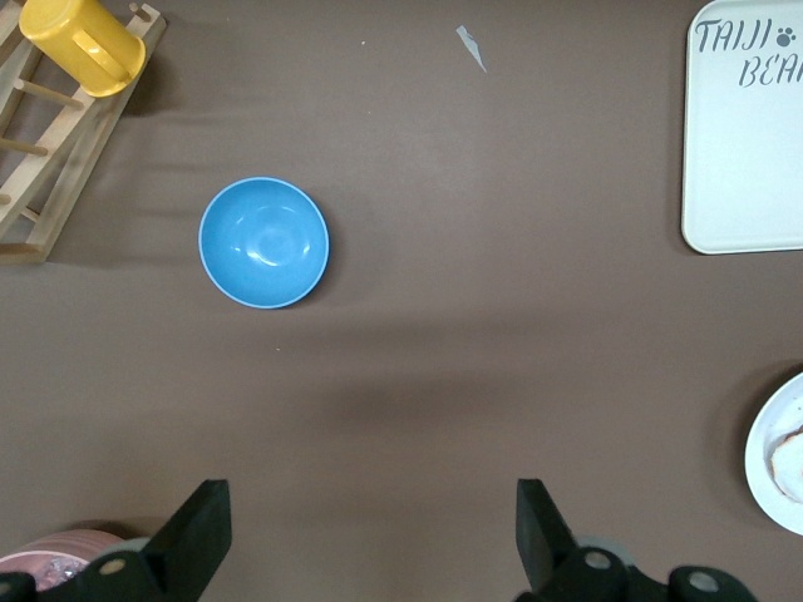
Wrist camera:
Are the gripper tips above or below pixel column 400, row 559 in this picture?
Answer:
In the picture, the gripper tips are above pixel column 400, row 559.
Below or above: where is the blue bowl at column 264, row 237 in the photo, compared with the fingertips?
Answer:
The blue bowl at column 264, row 237 appears above the fingertips in the photo.
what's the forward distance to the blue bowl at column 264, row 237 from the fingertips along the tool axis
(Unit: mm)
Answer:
Around 378 millimeters forward.
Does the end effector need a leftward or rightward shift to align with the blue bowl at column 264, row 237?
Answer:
Going by the photo, left.
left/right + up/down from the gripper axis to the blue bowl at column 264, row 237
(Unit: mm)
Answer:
It's 145 millimeters left and 105 millimeters up.
